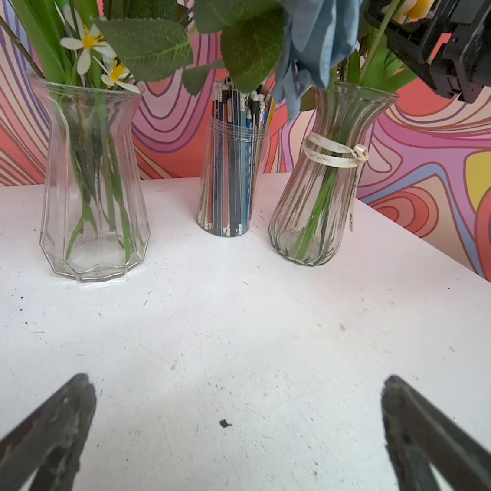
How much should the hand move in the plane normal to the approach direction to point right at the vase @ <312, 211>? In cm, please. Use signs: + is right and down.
(10.4, 6.4)

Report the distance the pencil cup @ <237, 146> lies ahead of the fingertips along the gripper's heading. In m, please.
0.306

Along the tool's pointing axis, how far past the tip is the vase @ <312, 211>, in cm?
27.7

